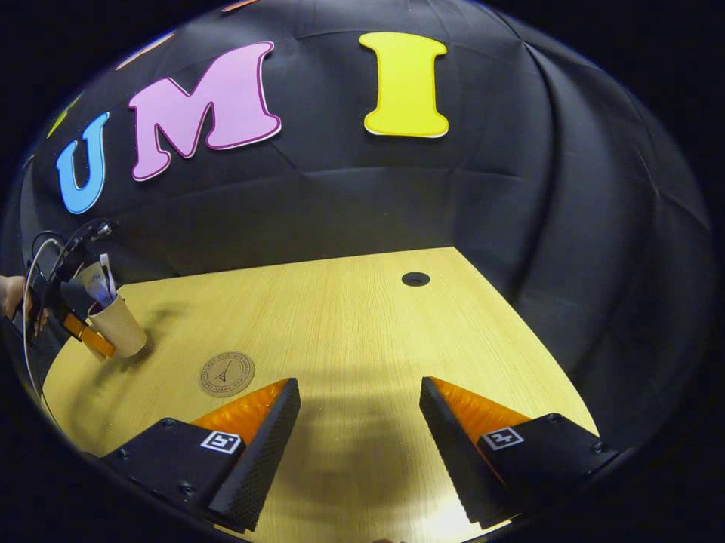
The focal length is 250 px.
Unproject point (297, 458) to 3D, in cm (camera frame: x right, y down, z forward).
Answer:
(-5.6, 19.5, 15.4)

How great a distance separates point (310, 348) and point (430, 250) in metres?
0.39

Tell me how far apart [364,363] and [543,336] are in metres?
0.49

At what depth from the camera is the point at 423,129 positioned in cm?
38.1

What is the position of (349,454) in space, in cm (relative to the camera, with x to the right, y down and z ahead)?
(-0.9, 18.7, 16.0)

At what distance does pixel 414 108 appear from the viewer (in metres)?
0.35

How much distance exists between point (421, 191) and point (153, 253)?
70.3cm

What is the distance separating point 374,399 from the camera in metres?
0.22

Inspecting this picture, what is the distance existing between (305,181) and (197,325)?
0.37 metres

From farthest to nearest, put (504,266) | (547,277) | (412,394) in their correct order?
(504,266), (547,277), (412,394)

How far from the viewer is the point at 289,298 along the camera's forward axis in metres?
0.42

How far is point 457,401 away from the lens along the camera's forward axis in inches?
4.16

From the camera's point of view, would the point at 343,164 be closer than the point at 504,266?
Yes

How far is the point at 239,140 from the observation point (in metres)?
0.35

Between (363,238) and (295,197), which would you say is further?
(363,238)

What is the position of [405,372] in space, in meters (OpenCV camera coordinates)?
(0.050, 0.130, 0.252)

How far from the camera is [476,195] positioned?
47.2cm

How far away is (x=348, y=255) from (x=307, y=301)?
7.72 inches

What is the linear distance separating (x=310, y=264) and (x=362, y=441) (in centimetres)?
44.2

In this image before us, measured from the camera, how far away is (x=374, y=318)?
35.0cm

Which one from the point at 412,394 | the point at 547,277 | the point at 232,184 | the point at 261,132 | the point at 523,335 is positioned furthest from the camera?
the point at 547,277

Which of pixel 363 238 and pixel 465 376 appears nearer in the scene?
pixel 465 376

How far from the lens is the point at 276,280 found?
48.9 centimetres
